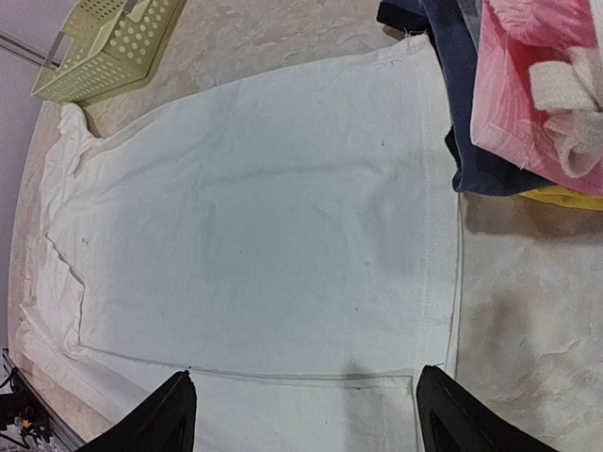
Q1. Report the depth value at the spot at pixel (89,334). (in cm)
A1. 32.7

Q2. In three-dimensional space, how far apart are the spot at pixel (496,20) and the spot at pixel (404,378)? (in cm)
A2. 20.3

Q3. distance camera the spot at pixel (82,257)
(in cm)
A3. 35.2

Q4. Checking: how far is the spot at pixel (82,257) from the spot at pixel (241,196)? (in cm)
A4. 26.5

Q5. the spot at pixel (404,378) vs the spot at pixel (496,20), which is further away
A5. spot at pixel (404,378)

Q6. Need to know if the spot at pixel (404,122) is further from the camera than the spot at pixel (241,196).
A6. nope

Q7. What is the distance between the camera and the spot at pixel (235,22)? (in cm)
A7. 30.6

